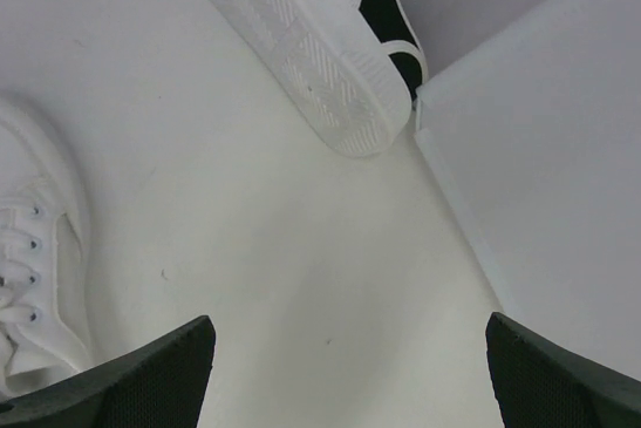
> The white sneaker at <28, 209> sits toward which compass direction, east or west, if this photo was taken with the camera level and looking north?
west
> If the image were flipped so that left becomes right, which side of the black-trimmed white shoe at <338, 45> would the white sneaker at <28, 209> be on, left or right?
right
